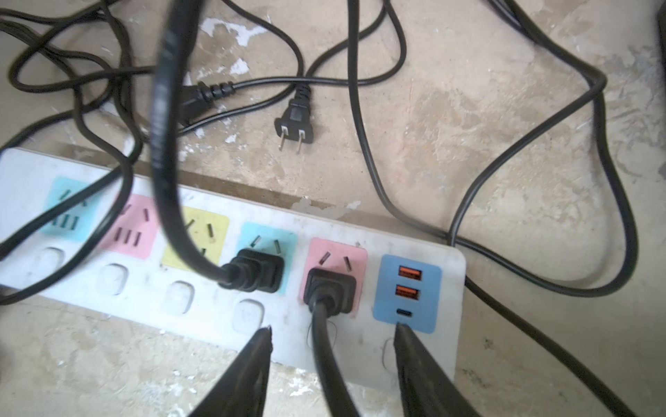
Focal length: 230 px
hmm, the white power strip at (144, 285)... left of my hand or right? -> Left!
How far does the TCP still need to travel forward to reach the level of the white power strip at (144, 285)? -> Roughly 3.9cm ahead of the tips.
